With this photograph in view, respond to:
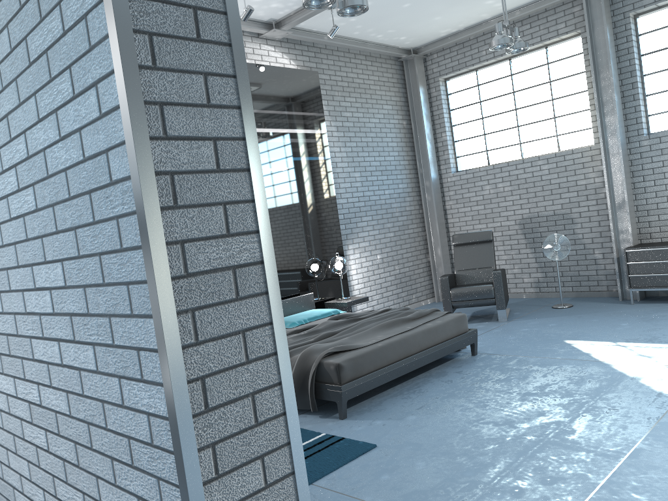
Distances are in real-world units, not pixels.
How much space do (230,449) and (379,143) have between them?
7.78 meters

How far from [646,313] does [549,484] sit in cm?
424

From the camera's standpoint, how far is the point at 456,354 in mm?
5766

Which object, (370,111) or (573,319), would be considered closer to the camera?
(573,319)

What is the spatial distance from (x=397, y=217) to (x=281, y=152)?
8.14 ft

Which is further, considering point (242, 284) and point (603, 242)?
point (603, 242)

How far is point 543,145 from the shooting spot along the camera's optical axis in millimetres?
8227

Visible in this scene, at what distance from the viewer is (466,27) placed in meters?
8.31

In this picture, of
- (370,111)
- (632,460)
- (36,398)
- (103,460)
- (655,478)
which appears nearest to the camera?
(103,460)

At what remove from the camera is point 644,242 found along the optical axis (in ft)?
23.8

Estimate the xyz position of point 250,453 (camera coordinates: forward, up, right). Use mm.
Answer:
(1283, -449, -186)

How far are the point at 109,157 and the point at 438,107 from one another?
27.6 feet

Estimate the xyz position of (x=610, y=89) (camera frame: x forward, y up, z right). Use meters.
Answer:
(7.12, 1.99, 3.40)

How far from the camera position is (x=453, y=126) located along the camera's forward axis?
361 inches

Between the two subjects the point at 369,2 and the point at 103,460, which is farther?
the point at 369,2

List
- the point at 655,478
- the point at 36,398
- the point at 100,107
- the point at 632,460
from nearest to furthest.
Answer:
the point at 100,107
the point at 36,398
the point at 655,478
the point at 632,460

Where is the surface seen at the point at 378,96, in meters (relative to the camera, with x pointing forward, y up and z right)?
(8.75, 2.33, 0.67)

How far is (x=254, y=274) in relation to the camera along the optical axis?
1.33m

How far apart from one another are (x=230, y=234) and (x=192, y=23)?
0.46m

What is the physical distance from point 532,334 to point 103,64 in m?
5.75

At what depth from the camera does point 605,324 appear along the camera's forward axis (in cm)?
614

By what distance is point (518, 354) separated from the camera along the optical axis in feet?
17.8

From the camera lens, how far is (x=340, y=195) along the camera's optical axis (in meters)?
8.02
